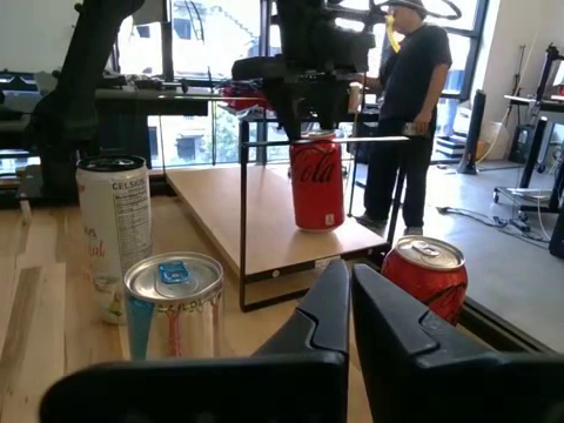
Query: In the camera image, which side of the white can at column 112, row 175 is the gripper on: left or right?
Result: Right
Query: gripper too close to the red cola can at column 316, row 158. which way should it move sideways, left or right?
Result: Right
